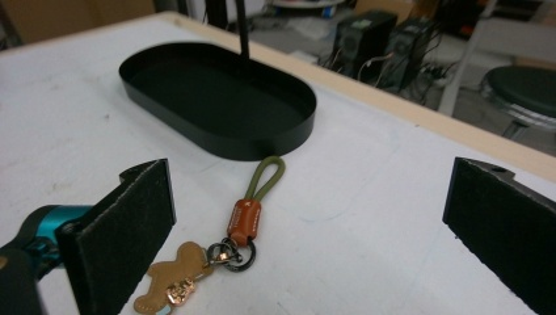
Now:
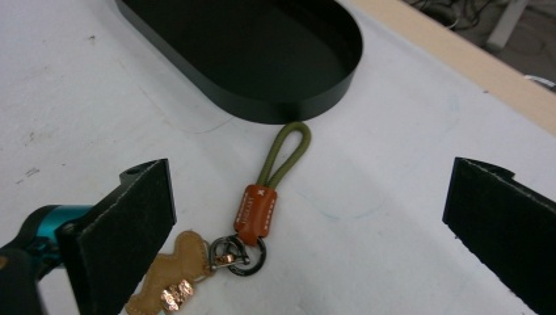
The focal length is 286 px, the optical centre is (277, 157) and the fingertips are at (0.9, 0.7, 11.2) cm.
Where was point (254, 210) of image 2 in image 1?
[243, 217]
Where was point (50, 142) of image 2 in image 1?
[70, 190]
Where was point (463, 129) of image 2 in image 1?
[405, 151]
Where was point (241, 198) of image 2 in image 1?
[232, 212]
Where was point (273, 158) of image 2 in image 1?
[256, 180]
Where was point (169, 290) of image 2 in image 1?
[173, 287]
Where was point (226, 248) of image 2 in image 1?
[220, 249]
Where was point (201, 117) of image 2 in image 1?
[196, 161]
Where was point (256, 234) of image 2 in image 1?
[246, 236]
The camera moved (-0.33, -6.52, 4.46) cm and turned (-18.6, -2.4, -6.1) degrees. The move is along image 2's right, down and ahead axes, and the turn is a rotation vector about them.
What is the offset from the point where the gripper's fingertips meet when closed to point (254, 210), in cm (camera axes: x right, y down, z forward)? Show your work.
Same point in image 1: (243, 217)
Lens distortion: small
With the camera's turn undone = (243, 217) rotated by (18.6, 2.4, 6.1) degrees = (254, 120)
Shift in y = 120 - 210 = -90 px
Pixels from centre = 120 - 157 = -37 px
Depth = (focal length × move down - pixels from centre × move ahead) / shift = (286 × (-6.52) - (-37) × 4.46) / (-90) = (-1864.72 - (-165.02)) / (-90) = -1699.7 / (-90) = 18.9 cm
Right of the camera = (x - centre x) × depth / focal length = (254 - 277) × 18.9 / 286 = -1.5 cm
Down from the camera = (y - centre y) × depth / focal length = (210 - 157) × 18.9 / 286 = 3.5 cm
Offset = (right, down, depth) - fingertips = (-1.5, 3.5, 18.9) - (0.9, 0.7, 11.2) = (-2.4, 2.8, 7.7) cm
Is that point where the fingertips would close? no
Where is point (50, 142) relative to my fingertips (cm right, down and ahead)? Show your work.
Same point in image 1: (70, 190)
Lens distortion: small
With the camera's turn undone = (70, 190) rotated by (18.6, 2.4, 6.1) degrees = (85, 75)
Shift in y = 75 - 142 = -67 px
Pixels from centre = 75 - 157 = -82 px
Depth = (focal length × move down - pixels from centre × move ahead) / shift = (286 × (-6.52) - (-82) × 4.46) / (-67) = (-1864.72 - (-365.72)) / (-67) = -1499 / (-67) = 22.4 cm
Right of the camera ≈ -18.0 cm
Down from the camera ≈ -1.1 cm
Offset = (right, down, depth) - fingertips = (-18.0, -1.1, 22.4) - (0.9, 0.7, 11.2) = (-18.9, -1.8, 11.2) cm
Is that point where the fingertips would close? no
